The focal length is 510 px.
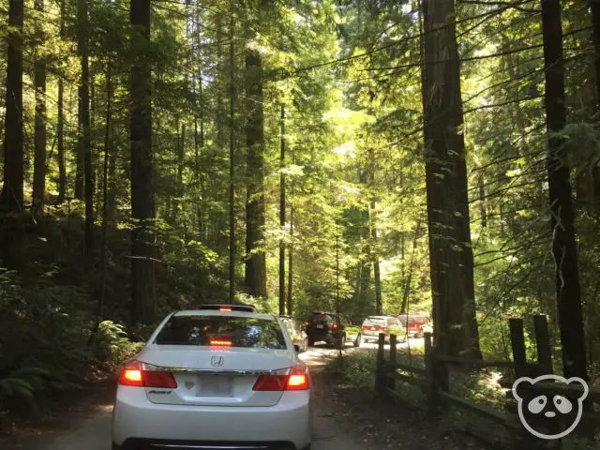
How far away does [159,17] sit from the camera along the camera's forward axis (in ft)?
47.6

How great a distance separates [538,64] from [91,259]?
12.9 meters

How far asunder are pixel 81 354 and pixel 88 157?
5.92 metres

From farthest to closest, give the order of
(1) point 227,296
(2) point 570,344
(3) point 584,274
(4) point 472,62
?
(1) point 227,296
(4) point 472,62
(3) point 584,274
(2) point 570,344

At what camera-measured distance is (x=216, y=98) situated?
16.1m

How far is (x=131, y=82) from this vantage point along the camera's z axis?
38.0 ft

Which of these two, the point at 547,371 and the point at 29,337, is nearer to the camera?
the point at 547,371

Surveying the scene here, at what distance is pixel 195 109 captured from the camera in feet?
41.0

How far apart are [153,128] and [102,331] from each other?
568 centimetres

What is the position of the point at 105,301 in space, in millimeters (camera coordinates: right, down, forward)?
(-5514, 2166, 14562)

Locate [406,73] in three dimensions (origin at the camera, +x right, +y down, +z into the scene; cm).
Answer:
(207, -295, 1000)

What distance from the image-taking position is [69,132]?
523 inches

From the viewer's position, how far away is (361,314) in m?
43.3

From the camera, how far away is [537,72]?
6180mm

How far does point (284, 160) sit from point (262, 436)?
19.4 m

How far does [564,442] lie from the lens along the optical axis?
4.82 metres

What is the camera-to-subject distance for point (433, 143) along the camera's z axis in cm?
987

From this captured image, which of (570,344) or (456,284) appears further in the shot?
(456,284)

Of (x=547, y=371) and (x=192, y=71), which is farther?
(x=192, y=71)

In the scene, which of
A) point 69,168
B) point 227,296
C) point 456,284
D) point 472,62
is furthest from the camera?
point 69,168

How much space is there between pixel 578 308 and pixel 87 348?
786 centimetres

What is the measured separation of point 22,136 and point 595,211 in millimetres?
12728

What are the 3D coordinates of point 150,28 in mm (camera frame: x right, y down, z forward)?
(-4143, -5442, 14234)
